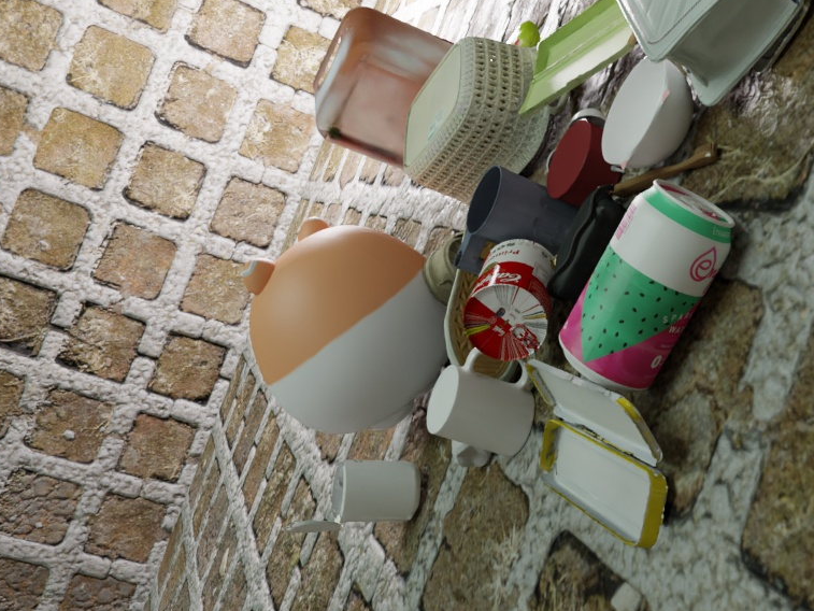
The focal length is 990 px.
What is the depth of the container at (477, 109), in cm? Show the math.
Opposite edges: (467, 37), (467, 202)
Actual size ≈ 22.2 cm
Size in the image = 202 − 37 = 165 px
Depth = focal length × actual size / size in the image = 990 × 22.2 / 165 = 133.2 cm
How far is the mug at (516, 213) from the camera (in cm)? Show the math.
Opposite edges: (516, 173), (474, 274)
Actual size ≈ 12.2 cm
Size in the image = √((516 − 474)² + (274 − 173)²) = 109 px
Depth = focal length × actual size / size in the image = 990 × 12.2 / 109 = 110.8 cm
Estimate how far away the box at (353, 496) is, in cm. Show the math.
Opposite edges: (287, 527), (417, 508)
Actual size ≈ 16.1 cm
Size in the image = √((417 − 287)² + (527 − 508)²) = 131 px
Depth = focal length × actual size / size in the image = 990 × 16.1 / 131 = 121.7 cm
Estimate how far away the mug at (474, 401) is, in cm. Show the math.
Opposite edges: (433, 385), (532, 423)
Actual size ≈ 11.1 cm
Size in the image = √((532 − 433)² + (423 − 385)²) = 106 px
Depth = focal length × actual size / size in the image = 990 × 11.1 / 106 = 103.7 cm
